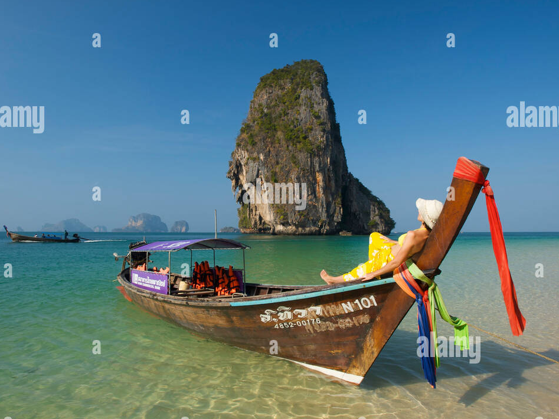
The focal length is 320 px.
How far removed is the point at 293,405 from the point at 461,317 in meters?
6.93

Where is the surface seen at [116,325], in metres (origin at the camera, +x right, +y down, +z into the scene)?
(-4.84, 3.44, 9.20)

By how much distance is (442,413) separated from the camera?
4.52 meters

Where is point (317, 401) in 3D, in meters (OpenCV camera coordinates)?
(0.60, 3.03, 4.91)

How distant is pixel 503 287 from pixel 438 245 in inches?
35.1

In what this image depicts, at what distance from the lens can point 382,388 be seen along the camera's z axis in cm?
527

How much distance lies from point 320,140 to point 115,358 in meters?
65.6

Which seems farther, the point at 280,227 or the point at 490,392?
the point at 280,227

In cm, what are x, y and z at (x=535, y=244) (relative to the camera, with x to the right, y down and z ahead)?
(4230, 571, 5284)

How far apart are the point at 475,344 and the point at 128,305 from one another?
11.1 metres

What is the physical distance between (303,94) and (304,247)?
45.9m

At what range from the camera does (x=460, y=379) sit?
221 inches

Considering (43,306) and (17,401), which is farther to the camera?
(43,306)

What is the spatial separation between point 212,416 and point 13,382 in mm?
4140

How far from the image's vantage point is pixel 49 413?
15.5 ft

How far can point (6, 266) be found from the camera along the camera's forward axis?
2165 centimetres

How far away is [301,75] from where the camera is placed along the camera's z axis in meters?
76.9

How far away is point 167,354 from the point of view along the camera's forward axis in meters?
7.09

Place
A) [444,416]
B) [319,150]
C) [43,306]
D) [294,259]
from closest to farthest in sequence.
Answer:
[444,416], [43,306], [294,259], [319,150]

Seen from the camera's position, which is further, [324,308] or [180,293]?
[180,293]

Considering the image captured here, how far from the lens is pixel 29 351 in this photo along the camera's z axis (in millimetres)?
7163

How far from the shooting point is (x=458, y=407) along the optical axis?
467cm

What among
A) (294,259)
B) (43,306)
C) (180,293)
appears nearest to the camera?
(180,293)
